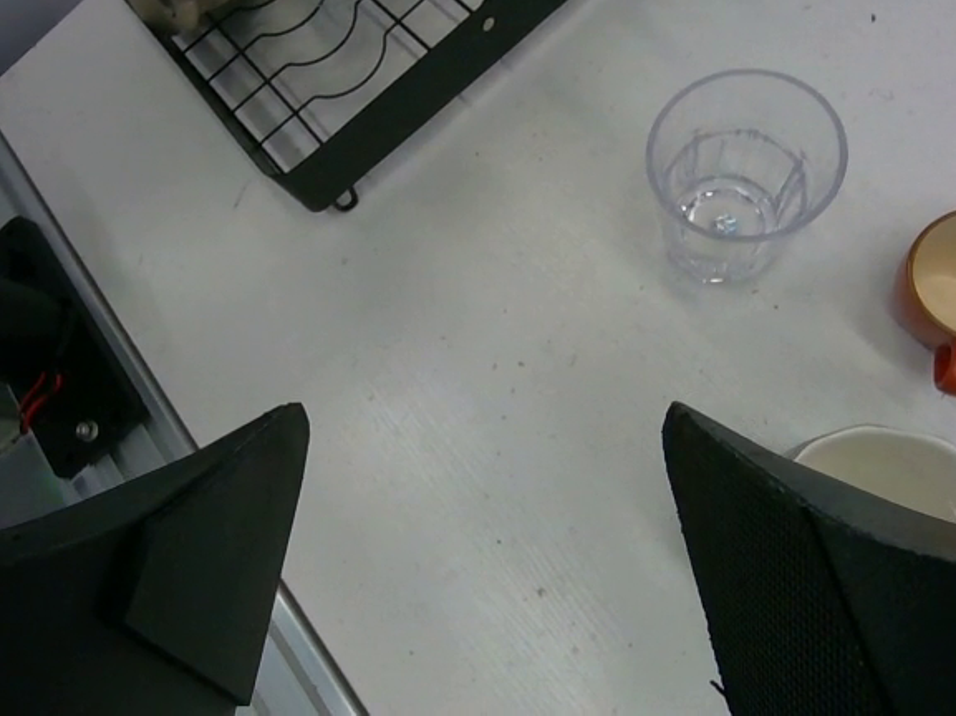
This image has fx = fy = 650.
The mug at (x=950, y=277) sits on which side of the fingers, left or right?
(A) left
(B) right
B

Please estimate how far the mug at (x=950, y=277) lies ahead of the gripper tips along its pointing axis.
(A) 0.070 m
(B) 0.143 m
B

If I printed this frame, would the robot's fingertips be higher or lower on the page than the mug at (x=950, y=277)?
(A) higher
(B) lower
B

